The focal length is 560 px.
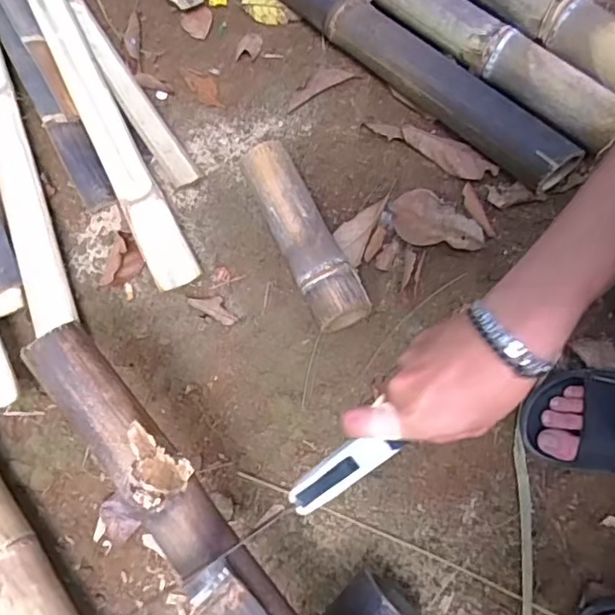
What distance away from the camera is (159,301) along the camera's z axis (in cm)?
70.9

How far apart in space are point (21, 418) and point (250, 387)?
28.3cm

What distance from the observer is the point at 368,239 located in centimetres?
71.3

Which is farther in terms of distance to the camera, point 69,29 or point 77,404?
point 69,29

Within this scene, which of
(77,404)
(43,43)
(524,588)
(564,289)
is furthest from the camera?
(43,43)

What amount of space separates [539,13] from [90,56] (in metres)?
0.62

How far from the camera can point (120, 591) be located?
632mm

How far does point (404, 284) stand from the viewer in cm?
69.3

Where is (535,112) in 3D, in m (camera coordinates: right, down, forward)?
(0.279, -0.242, 0.687)

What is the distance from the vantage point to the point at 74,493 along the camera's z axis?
0.66m

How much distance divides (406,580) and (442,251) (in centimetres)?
37.2

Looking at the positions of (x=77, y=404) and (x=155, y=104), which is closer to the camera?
(x=77, y=404)

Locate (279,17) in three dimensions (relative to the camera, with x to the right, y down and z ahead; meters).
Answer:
(-0.043, -0.442, 0.833)

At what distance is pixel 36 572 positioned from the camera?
0.59m

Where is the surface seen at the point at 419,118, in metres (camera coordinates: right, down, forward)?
(0.152, -0.258, 0.755)

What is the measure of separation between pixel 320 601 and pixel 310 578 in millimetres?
25

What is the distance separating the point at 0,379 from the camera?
64.4cm

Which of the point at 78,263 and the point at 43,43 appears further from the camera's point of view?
the point at 43,43

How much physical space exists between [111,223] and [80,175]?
0.08 metres

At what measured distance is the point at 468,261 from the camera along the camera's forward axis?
27.39 inches

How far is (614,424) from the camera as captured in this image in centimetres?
57.8

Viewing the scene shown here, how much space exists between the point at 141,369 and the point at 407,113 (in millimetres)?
488

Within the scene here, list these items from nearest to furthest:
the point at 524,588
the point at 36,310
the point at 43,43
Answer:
the point at 524,588
the point at 36,310
the point at 43,43
